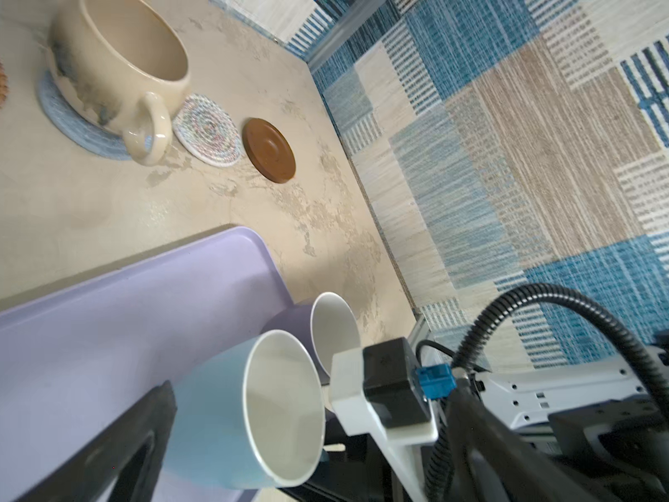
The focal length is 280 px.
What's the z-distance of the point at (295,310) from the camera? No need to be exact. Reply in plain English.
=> Maybe 30 cm.
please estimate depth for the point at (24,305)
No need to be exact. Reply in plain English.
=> It's 17 cm away.
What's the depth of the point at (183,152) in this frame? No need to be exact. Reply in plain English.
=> Somewhere near 33 cm.
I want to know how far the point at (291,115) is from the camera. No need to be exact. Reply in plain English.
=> I'd say 58 cm.
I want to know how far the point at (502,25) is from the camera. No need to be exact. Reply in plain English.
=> Roughly 59 cm from the viewpoint.
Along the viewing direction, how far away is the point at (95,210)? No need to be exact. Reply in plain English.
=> The point at (95,210) sits about 23 cm away.
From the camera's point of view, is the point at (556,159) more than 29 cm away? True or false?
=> true
